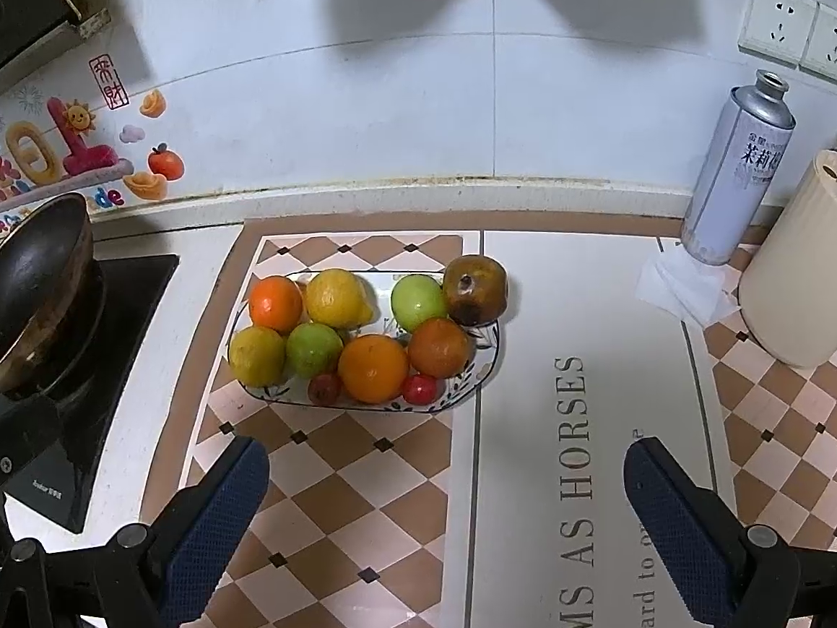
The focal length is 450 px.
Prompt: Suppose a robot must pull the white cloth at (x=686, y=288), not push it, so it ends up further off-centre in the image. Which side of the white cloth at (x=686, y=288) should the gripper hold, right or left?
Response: Right.

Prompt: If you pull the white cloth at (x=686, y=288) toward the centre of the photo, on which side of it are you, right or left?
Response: Left.

